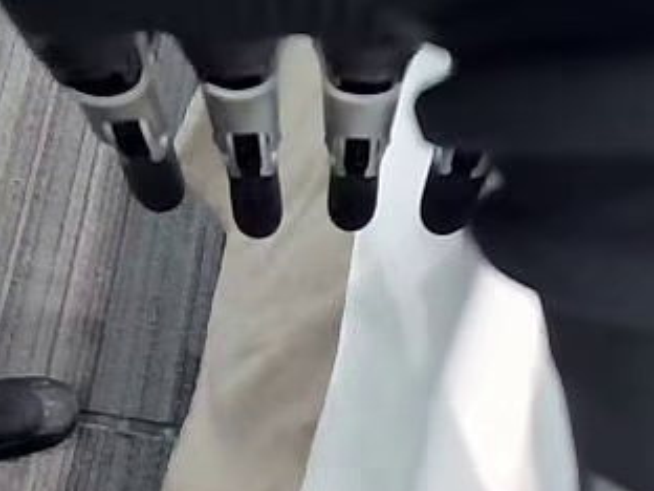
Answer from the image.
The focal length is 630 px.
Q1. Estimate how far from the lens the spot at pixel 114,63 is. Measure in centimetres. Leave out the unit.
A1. 11.1

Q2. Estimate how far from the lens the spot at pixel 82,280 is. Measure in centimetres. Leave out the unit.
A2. 55.5

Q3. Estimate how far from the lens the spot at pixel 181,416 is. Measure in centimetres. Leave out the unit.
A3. 54.1

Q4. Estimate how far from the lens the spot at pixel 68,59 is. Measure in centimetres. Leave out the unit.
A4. 10.8

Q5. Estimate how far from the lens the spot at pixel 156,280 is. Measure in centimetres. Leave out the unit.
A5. 57.9

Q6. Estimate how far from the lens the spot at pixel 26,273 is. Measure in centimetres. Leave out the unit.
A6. 54.0

